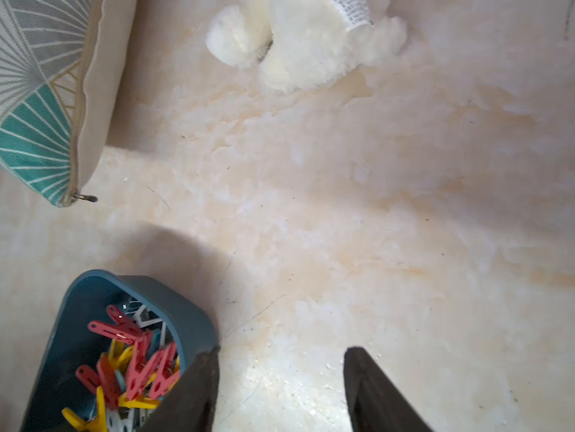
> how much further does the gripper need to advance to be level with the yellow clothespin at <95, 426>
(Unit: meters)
0.074 m
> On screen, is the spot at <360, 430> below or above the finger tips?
below
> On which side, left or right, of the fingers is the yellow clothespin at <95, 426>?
left
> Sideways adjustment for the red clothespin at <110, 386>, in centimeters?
left by 17.9 cm
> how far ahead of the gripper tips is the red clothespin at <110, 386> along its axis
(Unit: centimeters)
10.3 cm
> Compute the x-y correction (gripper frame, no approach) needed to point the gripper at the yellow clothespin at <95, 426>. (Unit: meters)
left by 0.180 m and down by 0.182 m
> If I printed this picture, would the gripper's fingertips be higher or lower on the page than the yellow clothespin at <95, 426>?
higher
